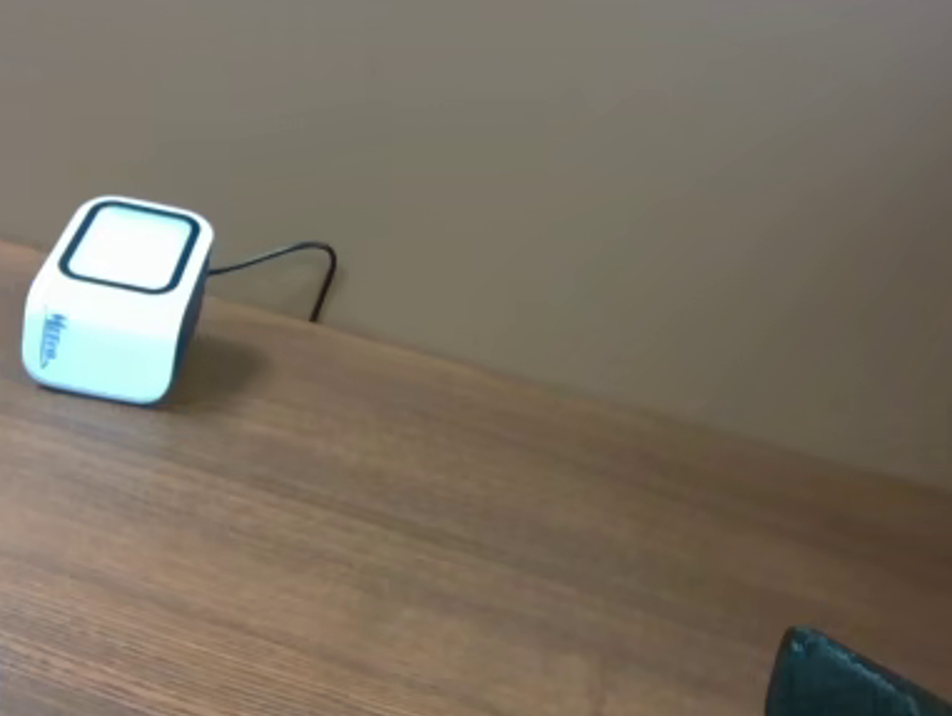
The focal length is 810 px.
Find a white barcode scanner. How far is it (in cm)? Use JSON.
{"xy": [120, 283], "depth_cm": 47.2}
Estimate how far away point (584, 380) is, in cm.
61.7
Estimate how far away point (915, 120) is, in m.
0.503
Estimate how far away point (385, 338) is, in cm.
63.2
